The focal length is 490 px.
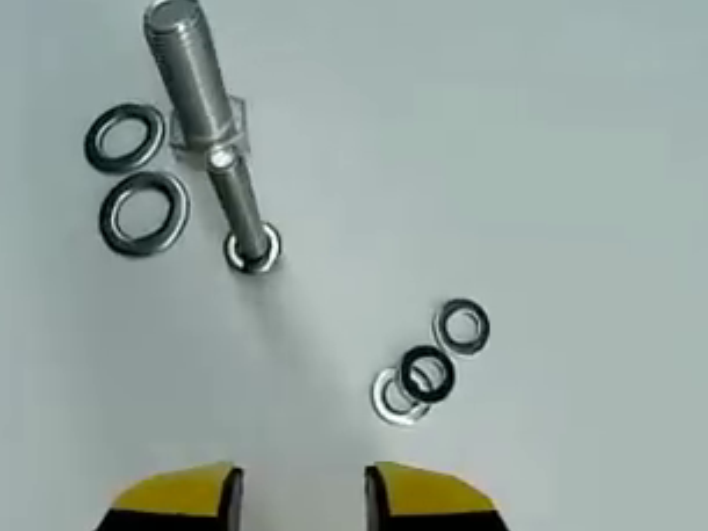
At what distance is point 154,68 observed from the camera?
196mm

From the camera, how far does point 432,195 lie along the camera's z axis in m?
0.177

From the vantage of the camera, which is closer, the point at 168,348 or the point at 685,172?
the point at 168,348

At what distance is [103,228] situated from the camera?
0.540ft

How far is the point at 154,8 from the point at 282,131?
74 mm

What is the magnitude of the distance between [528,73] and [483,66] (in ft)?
0.071

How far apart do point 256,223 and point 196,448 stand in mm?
72

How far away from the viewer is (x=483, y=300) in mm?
162

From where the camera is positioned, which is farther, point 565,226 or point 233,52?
point 233,52

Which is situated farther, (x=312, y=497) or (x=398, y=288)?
(x=398, y=288)

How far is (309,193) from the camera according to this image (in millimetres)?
174

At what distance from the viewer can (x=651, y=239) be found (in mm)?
176

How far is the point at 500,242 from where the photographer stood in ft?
0.561

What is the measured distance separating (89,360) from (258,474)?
69mm

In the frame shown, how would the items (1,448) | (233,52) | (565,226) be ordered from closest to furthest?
(1,448) < (565,226) < (233,52)

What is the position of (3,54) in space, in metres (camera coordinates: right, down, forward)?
(-0.191, -0.119, 0.203)

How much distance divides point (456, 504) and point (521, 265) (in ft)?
0.331

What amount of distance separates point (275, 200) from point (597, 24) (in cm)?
20.6

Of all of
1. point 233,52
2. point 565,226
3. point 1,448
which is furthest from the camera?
point 233,52

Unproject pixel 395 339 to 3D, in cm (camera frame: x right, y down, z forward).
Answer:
(1.4, 2.4, 15.6)

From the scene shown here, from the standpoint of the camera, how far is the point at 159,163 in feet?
0.579

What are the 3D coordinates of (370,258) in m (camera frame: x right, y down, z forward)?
(0.006, -0.002, 0.166)

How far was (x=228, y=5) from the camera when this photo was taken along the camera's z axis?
21.4 centimetres
